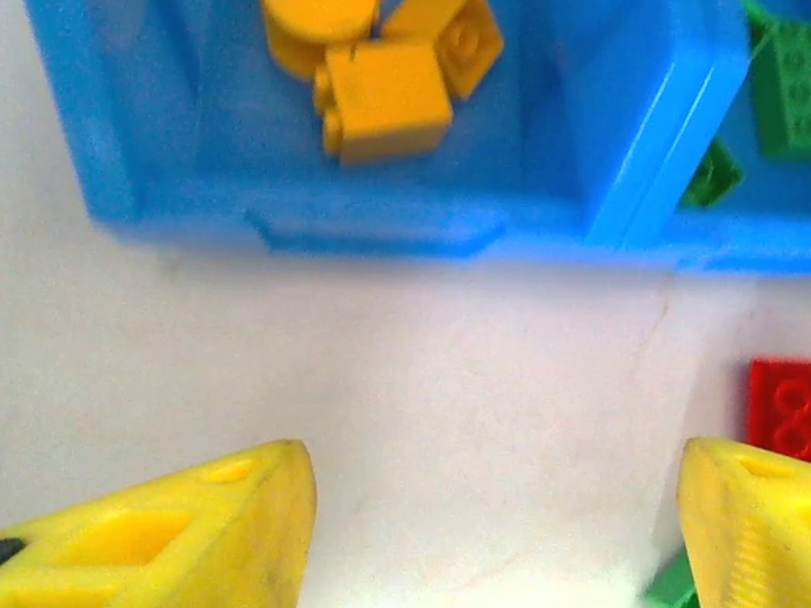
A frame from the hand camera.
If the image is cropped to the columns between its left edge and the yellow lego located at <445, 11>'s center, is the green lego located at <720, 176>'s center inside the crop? No
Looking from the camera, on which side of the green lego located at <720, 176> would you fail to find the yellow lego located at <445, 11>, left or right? Right
